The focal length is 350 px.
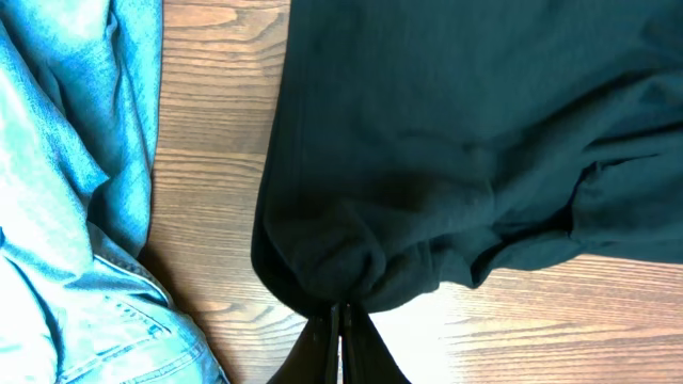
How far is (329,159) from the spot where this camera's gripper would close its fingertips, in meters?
0.23

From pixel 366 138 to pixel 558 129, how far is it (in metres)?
0.17

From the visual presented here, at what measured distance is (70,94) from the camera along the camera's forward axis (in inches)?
10.70

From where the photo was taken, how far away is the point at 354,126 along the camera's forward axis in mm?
308

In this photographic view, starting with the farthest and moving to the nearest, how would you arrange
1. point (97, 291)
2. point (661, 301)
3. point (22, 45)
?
1. point (661, 301)
2. point (97, 291)
3. point (22, 45)

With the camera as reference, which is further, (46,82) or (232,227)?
(232,227)

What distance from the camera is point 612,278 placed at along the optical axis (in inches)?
14.02

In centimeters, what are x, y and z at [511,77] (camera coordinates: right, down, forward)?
(14.7, -10.0, 29.9)

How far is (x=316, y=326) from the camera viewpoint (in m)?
0.07

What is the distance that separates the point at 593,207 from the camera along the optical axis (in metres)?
0.32

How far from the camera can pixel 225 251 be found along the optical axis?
35.0cm

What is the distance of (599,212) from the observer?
323mm

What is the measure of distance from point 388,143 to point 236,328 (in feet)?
0.84

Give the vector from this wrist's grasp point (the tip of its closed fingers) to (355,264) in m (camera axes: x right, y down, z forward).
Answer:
(0.013, 0.032, 0.224)

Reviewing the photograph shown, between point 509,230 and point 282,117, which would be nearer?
point 282,117

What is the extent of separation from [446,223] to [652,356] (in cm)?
30.2

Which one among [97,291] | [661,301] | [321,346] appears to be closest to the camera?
[321,346]

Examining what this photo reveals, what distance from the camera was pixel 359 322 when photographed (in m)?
0.08

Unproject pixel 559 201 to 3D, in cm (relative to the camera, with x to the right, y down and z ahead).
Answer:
(20.5, 0.8, 32.6)

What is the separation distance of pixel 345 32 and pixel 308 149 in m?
0.10

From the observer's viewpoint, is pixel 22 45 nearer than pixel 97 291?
Yes

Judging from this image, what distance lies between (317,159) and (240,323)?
202mm

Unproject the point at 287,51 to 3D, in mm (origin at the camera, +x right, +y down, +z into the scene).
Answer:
(-47, -120, 294)

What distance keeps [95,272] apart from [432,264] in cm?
29.7

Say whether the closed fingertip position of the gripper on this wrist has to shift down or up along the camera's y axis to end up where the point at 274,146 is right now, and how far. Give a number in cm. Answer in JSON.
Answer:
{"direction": "up", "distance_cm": 7.5}

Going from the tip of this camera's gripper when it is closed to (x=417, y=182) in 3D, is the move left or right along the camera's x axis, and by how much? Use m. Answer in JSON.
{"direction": "right", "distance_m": 0.069}

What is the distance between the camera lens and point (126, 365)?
0.35 m
